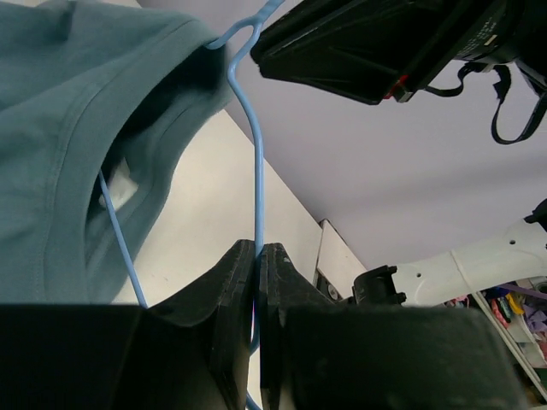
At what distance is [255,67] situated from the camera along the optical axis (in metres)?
0.677

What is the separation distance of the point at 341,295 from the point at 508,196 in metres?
0.399

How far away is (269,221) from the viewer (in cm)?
59.3

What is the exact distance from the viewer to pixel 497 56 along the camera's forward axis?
0.774 ft

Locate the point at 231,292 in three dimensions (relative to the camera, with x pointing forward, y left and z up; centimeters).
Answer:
(8.6, 1.0, -2.1)

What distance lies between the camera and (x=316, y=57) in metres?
0.180

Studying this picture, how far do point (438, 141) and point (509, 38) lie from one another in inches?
18.65

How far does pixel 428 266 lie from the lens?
468 mm

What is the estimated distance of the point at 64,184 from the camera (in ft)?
0.671

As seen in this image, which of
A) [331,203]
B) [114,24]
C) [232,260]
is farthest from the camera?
[331,203]

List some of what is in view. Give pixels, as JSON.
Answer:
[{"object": "hanger", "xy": [259, 162]}]

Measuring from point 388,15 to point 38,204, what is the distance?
22.7 cm

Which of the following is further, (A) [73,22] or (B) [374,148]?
(B) [374,148]

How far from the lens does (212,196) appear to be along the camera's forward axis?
499 millimetres

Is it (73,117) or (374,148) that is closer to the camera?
(73,117)

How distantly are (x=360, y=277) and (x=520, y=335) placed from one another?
2352 millimetres

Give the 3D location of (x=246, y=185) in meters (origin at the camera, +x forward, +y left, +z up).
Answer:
(0.593, 0.041, 0.043)

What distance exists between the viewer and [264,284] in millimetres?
93
